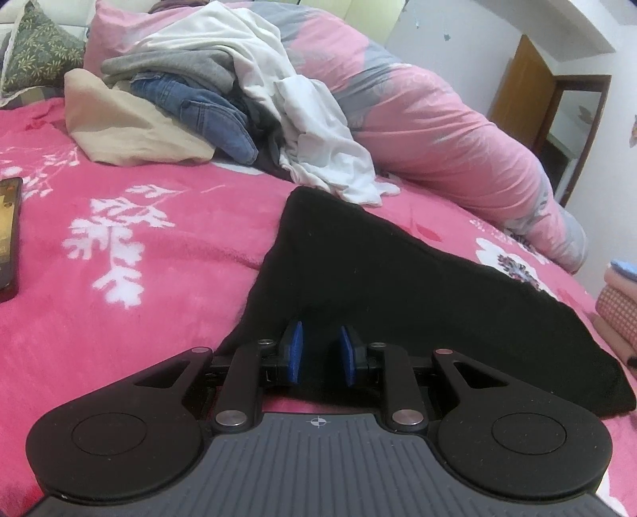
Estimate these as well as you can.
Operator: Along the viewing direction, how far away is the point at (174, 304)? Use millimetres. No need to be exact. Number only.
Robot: 139
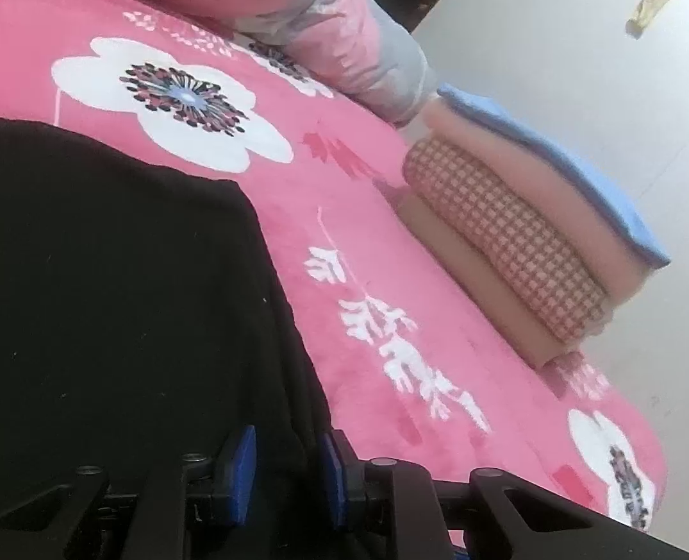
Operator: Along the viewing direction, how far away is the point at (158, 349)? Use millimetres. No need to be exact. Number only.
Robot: 153
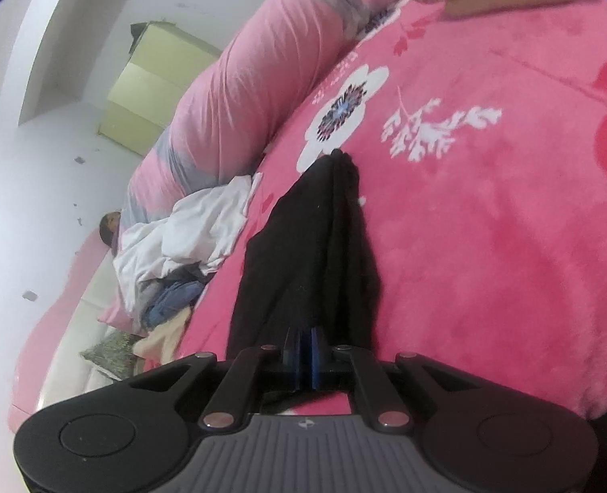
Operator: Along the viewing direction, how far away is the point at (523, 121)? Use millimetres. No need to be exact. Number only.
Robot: 145
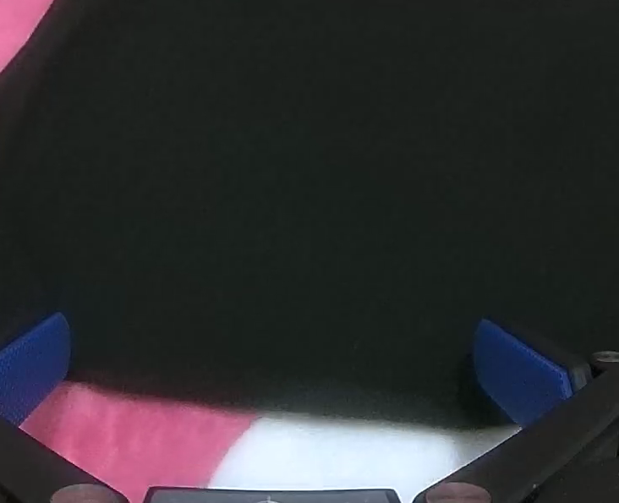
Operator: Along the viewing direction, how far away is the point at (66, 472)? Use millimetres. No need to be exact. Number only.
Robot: 71
